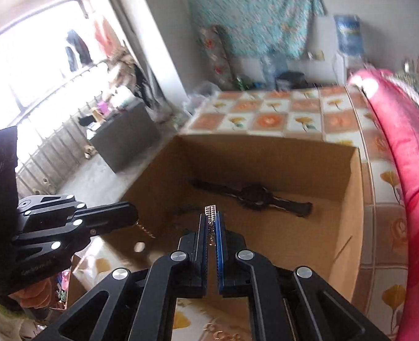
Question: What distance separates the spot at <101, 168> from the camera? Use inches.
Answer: 67.3 inches

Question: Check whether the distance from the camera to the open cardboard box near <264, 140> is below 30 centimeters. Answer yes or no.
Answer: yes

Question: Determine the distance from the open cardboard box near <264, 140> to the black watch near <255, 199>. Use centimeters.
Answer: 9.8 centimeters

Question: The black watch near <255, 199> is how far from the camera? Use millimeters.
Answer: 296 millimeters

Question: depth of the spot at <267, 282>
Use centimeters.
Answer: 6.1 centimeters

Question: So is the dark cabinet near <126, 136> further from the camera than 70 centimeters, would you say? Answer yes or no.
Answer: yes

